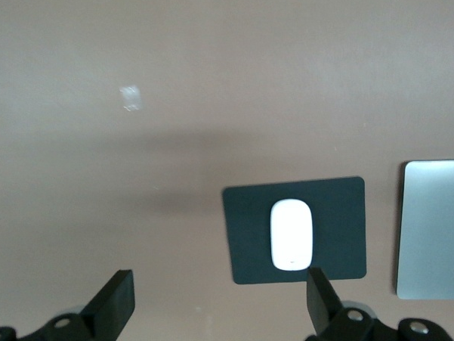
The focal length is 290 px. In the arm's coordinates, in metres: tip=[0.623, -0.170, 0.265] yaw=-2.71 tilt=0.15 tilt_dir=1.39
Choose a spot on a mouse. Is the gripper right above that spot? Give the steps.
Mouse: at (291, 215)
Spot straight below the gripper: (248, 166)
Error right in the picture ~ 0.060 m
Error up in the picture ~ -0.070 m
Picture right, in the arm's axes = (cos(yaw), sin(yaw)) = (cos(-2.71), sin(-2.71)) = (-0.908, -0.418)
Picture up, in the arm's axes = (-sin(yaw), cos(yaw)) = (0.418, -0.908)
Move = error right * picture right + error up * picture up = 0.060 * (-0.908, -0.418) + (-0.070) * (0.418, -0.908) = (-0.084, 0.038) m
Goal = tip + move = (0.623, -0.170) + (-0.084, 0.038) = (0.539, -0.132) m
Length of the move = sqrt((-0.084)**2 + 0.038**2) = 0.092 m
Lined up (within 0.02 m)? 0.092 >= 0.02, so no
